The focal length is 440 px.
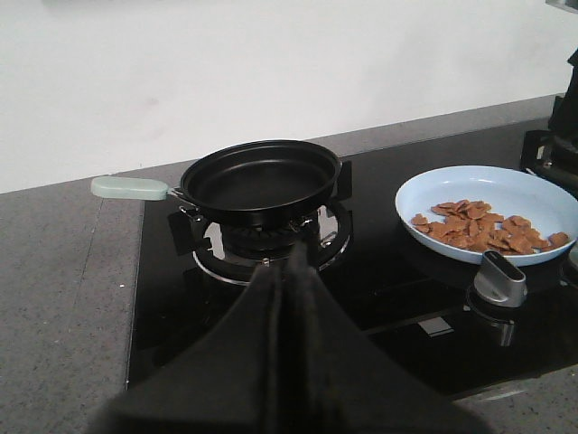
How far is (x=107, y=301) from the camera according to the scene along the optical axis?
439mm

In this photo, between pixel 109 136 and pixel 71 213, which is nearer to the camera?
pixel 71 213

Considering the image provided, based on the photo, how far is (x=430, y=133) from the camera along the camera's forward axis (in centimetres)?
72.8

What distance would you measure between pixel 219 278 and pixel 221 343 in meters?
0.370

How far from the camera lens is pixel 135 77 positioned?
2.124 ft

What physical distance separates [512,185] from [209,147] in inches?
17.61

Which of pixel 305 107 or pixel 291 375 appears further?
pixel 305 107

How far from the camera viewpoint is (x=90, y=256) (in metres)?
0.510

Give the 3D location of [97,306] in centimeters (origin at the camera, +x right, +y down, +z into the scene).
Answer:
(-18.7, 10.6, 43.4)

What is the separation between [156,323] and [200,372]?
0.361 metres

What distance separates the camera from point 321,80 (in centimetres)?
71.5

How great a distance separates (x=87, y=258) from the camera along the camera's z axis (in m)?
0.507

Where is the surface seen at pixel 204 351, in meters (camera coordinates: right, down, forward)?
(-0.014, 0.026, 0.075)

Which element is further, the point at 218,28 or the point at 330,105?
the point at 330,105

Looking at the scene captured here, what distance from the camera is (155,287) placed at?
1.458 ft

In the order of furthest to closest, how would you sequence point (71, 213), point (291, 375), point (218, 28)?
point (218, 28) > point (71, 213) > point (291, 375)

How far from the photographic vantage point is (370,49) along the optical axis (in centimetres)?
71.0

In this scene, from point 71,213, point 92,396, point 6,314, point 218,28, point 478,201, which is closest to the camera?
point 92,396

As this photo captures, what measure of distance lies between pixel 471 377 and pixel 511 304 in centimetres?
7.6

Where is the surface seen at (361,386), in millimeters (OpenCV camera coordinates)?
(10, 27, 64)

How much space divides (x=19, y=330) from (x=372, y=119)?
591mm

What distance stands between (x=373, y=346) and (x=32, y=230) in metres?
0.602

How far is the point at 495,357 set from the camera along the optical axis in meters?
0.337
